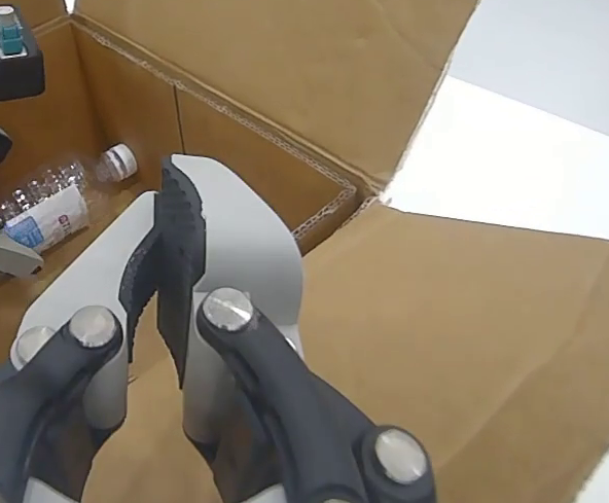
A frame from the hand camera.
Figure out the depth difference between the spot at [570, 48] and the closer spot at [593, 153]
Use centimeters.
Looks like 121.8 cm.
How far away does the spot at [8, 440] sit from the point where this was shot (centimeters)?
The depth is 5.9 cm.
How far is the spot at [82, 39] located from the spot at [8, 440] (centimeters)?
About 38.5 cm, straight-line.
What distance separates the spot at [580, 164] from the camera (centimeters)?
Estimated at 49.2 cm.
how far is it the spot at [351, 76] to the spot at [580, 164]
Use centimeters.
Roughly 33.6 cm.
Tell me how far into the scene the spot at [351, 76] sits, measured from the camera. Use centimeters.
That's 23.3 cm.
